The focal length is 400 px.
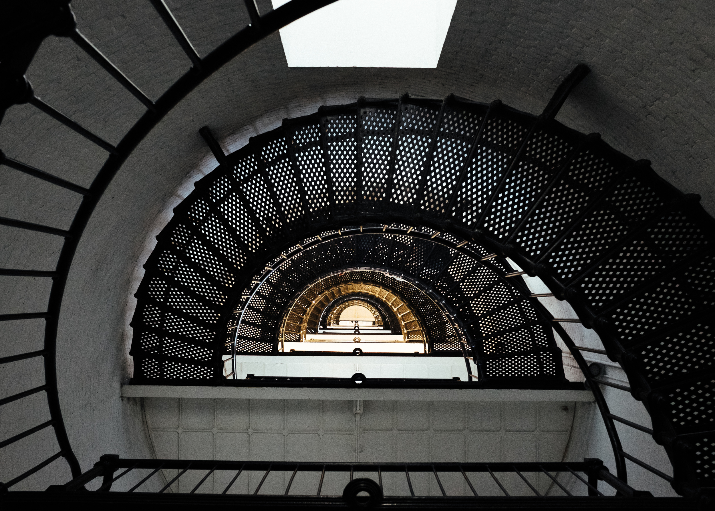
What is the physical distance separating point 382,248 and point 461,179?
3399 millimetres

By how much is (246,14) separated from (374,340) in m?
7.54

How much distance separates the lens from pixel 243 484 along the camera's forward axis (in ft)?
14.8

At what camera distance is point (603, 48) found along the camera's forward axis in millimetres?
2309

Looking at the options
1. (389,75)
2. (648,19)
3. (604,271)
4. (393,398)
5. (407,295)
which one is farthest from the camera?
(407,295)

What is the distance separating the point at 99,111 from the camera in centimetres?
241

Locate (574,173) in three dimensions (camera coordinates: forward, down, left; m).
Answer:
(2.69, -0.55, -1.47)

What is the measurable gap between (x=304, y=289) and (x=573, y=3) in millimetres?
6525

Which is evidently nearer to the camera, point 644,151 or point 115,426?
point 644,151

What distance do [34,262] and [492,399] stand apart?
4010mm

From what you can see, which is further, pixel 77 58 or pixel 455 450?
pixel 455 450

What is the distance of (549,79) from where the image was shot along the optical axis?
107 inches

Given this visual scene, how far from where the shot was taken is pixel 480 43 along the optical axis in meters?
2.74

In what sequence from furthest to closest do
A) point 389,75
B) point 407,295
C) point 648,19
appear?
point 407,295 → point 389,75 → point 648,19

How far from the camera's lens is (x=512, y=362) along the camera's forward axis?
452 cm

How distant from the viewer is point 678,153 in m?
2.38

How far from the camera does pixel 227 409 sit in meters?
4.33

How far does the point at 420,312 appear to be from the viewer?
879 cm

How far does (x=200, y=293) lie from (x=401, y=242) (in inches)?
121

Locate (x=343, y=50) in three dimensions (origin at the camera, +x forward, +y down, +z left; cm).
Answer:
(317, -163, 12)

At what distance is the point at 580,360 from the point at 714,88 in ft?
7.82

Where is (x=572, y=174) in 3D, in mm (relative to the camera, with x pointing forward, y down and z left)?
(2697, -545, -1456)
